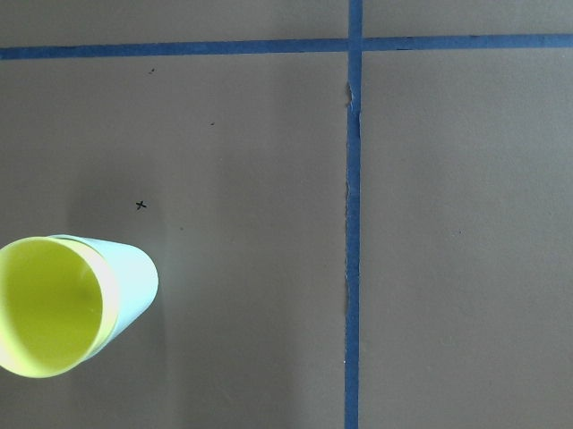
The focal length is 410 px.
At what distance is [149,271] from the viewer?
310mm

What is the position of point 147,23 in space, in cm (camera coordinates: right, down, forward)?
(-11.1, -15.0, 32.6)

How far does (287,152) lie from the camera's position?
1.038 feet

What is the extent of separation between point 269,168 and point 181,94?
9.1cm

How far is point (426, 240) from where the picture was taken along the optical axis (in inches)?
12.11

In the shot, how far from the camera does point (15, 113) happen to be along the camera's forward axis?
0.332 meters

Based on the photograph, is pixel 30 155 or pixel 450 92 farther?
pixel 30 155

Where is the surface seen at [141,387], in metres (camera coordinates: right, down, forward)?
(-0.114, 0.135, 0.321)

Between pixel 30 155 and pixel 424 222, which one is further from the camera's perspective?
pixel 30 155

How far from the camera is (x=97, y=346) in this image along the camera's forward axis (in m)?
0.230

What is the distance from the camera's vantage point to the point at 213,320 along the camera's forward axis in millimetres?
318

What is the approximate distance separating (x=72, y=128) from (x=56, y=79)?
42 millimetres

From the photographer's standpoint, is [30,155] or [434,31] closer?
[434,31]

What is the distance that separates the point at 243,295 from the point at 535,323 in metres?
0.216

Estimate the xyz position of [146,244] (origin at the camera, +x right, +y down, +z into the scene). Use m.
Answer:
(-0.110, 0.024, 0.323)

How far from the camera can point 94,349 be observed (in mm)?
230

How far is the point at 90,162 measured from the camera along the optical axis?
0.327 meters

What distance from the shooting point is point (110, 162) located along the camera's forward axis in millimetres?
326

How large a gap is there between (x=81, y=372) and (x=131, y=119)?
0.666ft

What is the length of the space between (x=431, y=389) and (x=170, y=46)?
328 mm

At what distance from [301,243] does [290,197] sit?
36 millimetres
